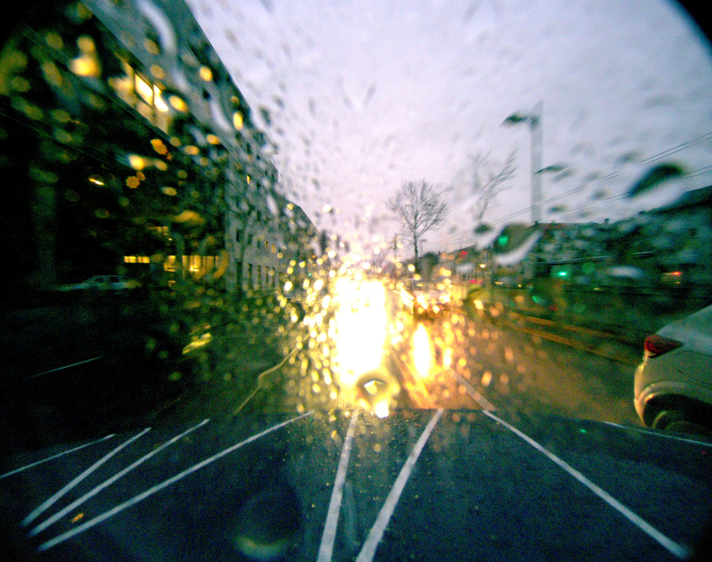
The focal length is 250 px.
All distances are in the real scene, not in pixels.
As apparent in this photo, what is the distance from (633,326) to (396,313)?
32.4 feet

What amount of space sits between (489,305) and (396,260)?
26.9 m

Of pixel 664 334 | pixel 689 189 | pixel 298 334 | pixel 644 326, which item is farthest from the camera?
pixel 689 189

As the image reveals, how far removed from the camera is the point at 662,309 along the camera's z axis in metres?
1.99

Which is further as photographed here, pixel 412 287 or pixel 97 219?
pixel 97 219

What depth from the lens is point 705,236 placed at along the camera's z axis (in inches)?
1300

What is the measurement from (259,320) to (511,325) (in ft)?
29.5

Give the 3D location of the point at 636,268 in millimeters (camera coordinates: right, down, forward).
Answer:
(16392, -903, 14708)

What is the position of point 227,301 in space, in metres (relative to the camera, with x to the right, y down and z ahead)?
(-8.03, 1.08, 15.52)

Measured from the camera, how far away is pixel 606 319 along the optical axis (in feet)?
7.90

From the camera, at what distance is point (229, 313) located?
10.9 metres

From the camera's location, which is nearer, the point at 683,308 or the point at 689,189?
the point at 683,308

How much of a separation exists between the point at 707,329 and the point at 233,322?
10232 mm

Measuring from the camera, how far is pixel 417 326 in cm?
1149

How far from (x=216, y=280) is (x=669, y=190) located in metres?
33.6

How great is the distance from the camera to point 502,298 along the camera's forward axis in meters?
9.19

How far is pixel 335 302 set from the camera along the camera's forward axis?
18.8 meters

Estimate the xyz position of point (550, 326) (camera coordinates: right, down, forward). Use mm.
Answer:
(5170, 1147, 6712)

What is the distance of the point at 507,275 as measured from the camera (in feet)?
208

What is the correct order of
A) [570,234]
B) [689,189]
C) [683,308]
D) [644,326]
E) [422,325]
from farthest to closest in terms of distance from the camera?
[570,234] → [689,189] → [422,325] → [644,326] → [683,308]

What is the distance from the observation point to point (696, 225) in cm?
3395

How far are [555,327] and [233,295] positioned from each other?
20.9m
